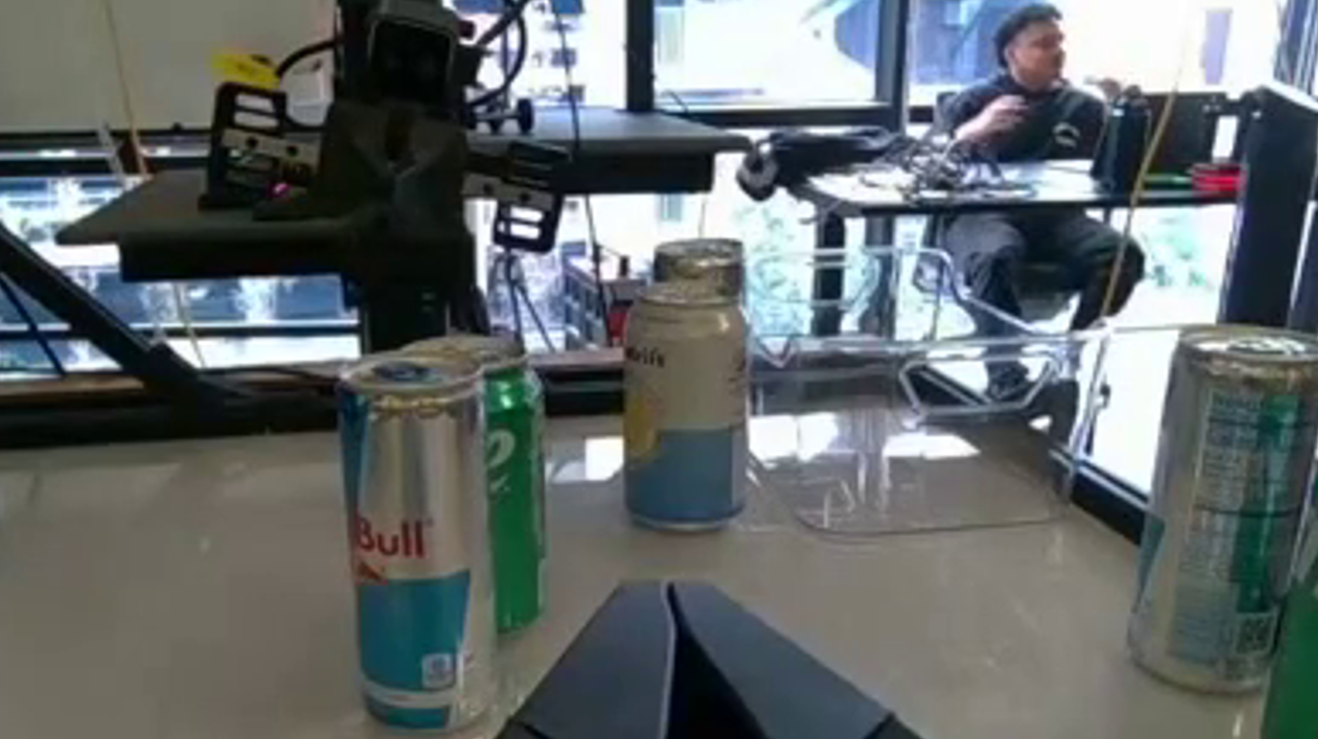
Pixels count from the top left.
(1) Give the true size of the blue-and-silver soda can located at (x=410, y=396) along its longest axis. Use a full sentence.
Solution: At full length, the blue-and-silver soda can located at (x=410, y=396) measures close to 138 mm.
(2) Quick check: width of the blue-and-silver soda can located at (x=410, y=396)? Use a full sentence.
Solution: For the blue-and-silver soda can located at (x=410, y=396), the width is 48 mm.
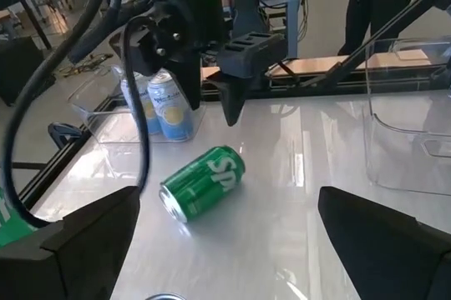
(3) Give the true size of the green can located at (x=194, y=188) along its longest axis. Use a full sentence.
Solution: At full length, the green can located at (x=194, y=188) measures close to 125 mm.
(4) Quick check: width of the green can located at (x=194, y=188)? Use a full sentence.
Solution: For the green can located at (x=194, y=188), the width is 64 mm.
